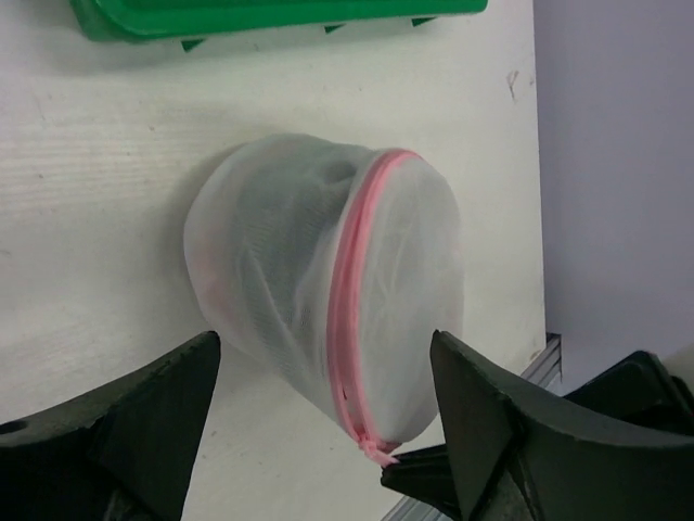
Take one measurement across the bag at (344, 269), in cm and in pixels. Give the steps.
True size ≈ 13.4 cm
Edge pixels: (267, 365), (429, 165)
Size in the image = sqrt((429 - 267)^2 + (365 - 165)^2) = 257 px
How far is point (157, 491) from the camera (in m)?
0.095
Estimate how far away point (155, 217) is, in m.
0.254
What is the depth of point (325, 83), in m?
0.344
